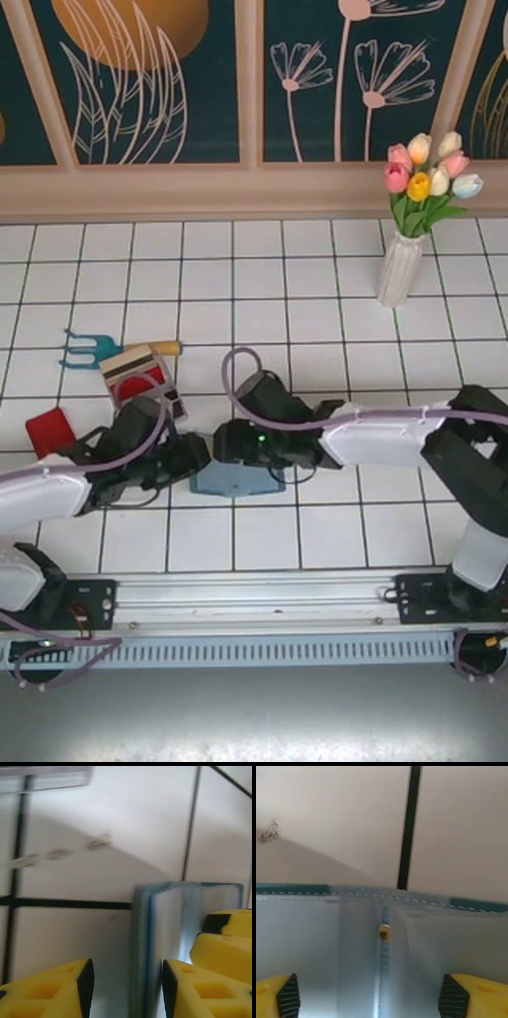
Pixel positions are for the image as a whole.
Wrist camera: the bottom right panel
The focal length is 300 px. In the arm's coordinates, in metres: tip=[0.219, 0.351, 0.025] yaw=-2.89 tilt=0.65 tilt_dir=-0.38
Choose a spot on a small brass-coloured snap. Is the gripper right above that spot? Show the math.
Small brass-coloured snap: at (383, 932)
Where the gripper would land: (386, 978)
Offset right in the image: about -0.001 m
Offset up in the image: about 0.016 m
Image right, in the arm's axes = (cos(yaw), sin(yaw)) = (cos(-2.89), sin(-2.89)) = (-0.969, -0.249)
Image up, in the arm's axes = (-sin(yaw), cos(yaw)) = (0.249, -0.969)
Move = offset right * image right + offset up * image up = -0.001 * (-0.969, -0.249) + 0.016 * (0.249, -0.969) = (0.005, -0.015) m
Goal = tip + move = (0.219, 0.351) + (0.005, -0.015) = (0.224, 0.336) m
Length of the move = sqrt(0.005^2 + (-0.015)^2) = 0.016 m
Lined up (within 0.02 m)? 0.016 < 0.02, so yes
